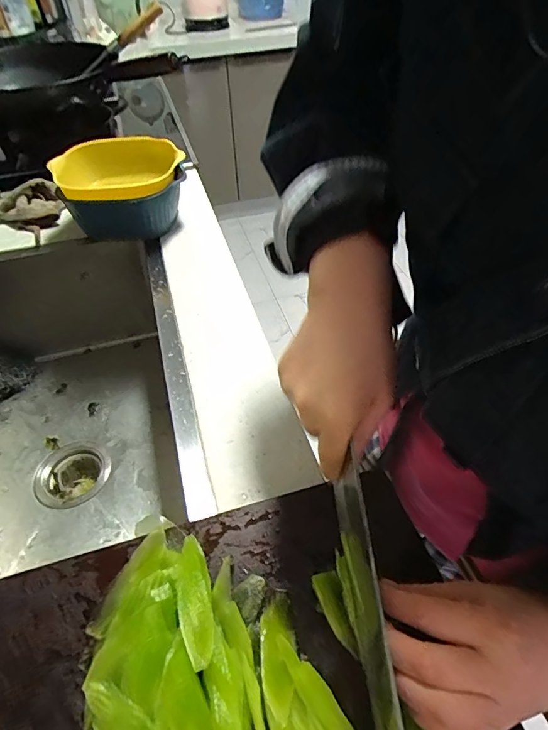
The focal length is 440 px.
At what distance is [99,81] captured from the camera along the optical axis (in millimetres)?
850

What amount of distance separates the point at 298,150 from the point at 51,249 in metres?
0.539

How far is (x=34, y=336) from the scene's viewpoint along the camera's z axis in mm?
826

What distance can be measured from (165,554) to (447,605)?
18.0 cm

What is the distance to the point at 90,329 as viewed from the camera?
0.875 metres

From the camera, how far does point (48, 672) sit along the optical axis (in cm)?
26.7

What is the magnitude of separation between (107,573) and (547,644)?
271 mm

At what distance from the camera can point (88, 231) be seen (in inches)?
25.89

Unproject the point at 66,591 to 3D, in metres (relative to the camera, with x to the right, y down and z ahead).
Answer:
(-0.142, 0.156, 0.299)

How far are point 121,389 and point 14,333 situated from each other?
0.252m

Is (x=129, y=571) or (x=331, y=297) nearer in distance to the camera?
(x=331, y=297)

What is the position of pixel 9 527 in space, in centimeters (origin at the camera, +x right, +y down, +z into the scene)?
(-34.3, 21.1, 56.5)

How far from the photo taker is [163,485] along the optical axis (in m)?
0.591

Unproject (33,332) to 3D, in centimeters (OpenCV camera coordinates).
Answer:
(-45.1, -6.1, 81.7)

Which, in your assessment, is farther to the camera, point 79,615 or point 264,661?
point 79,615

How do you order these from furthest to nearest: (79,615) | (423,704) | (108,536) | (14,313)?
(14,313), (108,536), (79,615), (423,704)

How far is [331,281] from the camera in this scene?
26.6 cm

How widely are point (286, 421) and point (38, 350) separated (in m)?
0.643

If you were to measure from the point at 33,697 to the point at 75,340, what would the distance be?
709 mm

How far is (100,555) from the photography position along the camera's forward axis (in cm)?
31.4

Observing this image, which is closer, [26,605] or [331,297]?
[331,297]

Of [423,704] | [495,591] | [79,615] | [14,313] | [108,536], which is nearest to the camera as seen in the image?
[423,704]

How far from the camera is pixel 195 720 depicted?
23.7 centimetres
